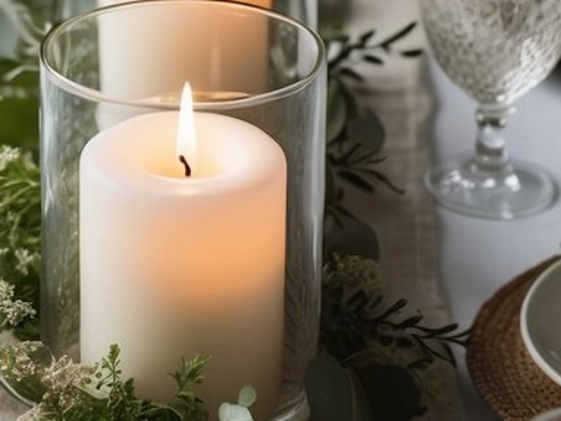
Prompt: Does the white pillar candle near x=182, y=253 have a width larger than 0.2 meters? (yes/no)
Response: no

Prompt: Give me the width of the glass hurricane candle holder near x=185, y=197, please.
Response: Around 0.15 meters, I'd say.

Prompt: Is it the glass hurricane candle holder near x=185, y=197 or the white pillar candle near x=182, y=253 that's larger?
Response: The glass hurricane candle holder.

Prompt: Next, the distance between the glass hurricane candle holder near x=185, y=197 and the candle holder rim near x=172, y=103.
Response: Estimated: 0.05 meters.

